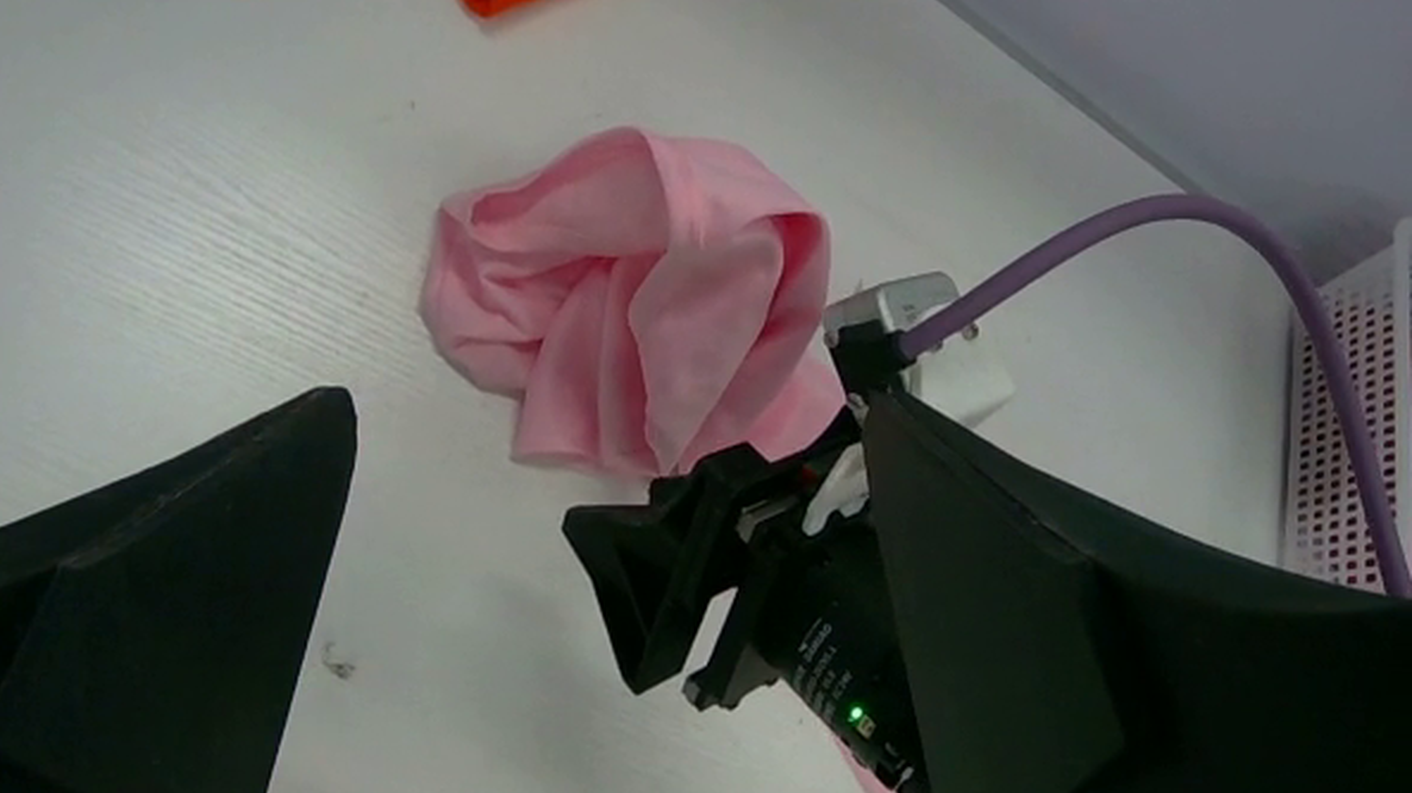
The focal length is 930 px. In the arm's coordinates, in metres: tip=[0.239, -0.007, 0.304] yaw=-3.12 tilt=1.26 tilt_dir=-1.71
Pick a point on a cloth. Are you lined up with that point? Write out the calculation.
Cloth: at (558, 263)
Going straight down, the gripper lands at: (321, 542)
Offset right in the image ≈ 0.087 m
Offset up in the image ≈ 0.127 m
Image right, in the arm's axes = (cos(yaw), sin(yaw)) = (cos(-3.12), sin(-3.12)) = (-1.000, -0.022)
Image up, in the arm's axes = (-sin(yaw), cos(yaw)) = (0.022, -1.000)
Move = offset right · image right + offset up · image up = 0.087 · (-1.000, -0.022) + 0.127 · (0.022, -1.000) = (-0.084, -0.129) m
Target = tip + move = (0.239, -0.007) + (-0.084, -0.129) = (0.155, -0.136) m
Length of the move = √((-0.084)² + (-0.129)²) = 0.154 m
Lined up (within 0.02 m)? 0.154 ≥ 0.02, so no
